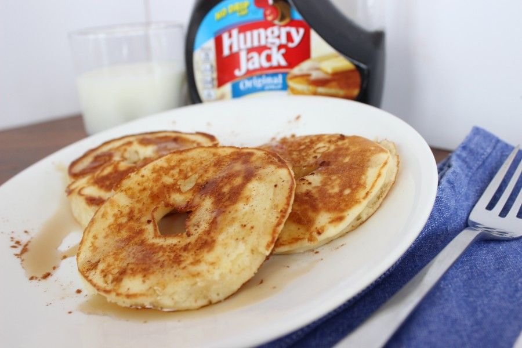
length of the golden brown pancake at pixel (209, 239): 9.8 cm.
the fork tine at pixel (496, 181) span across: 0.4 cm.
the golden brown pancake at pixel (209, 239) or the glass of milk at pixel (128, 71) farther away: The glass of milk.
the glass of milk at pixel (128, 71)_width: 7.7 cm.
